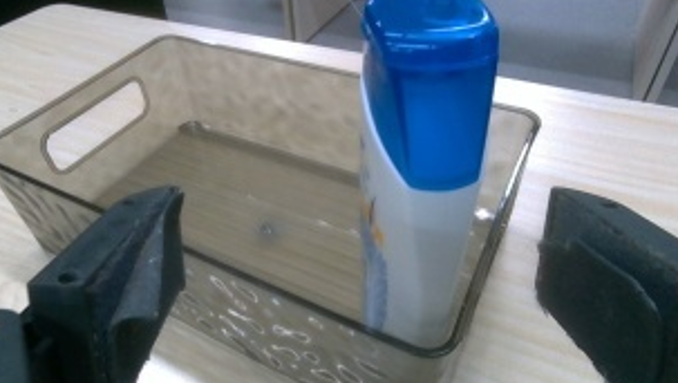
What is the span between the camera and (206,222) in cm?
31.1

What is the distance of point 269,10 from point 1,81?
172.7 cm

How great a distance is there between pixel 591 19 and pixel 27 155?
2.09 m

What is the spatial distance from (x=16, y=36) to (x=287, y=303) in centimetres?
54.6

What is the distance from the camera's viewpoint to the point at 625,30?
1.81 meters

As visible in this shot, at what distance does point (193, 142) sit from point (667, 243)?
341mm

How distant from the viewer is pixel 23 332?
6.0 cm

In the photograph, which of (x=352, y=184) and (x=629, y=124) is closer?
(x=352, y=184)

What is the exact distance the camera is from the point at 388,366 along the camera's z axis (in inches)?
6.85

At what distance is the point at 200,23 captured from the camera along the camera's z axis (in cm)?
197.2

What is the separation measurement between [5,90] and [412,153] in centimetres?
47.5

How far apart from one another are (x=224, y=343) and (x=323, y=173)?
0.14 metres

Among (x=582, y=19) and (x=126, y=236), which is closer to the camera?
(x=126, y=236)

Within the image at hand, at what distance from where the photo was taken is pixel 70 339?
0.06m

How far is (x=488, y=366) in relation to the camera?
9.37 inches

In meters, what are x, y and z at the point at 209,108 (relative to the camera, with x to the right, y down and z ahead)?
(-0.101, -0.064, 0.372)

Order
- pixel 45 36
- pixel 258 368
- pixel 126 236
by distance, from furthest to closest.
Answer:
pixel 45 36
pixel 258 368
pixel 126 236

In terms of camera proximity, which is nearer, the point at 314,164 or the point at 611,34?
the point at 314,164

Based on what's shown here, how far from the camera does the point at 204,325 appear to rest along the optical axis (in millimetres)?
239

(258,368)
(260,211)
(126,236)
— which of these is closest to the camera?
(126,236)

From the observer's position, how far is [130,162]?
34.7 cm

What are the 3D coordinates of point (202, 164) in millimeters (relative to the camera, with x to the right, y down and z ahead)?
(-101, -20, 353)

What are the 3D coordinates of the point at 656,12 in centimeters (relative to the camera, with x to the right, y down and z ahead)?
(95.8, -54.2, 149.8)
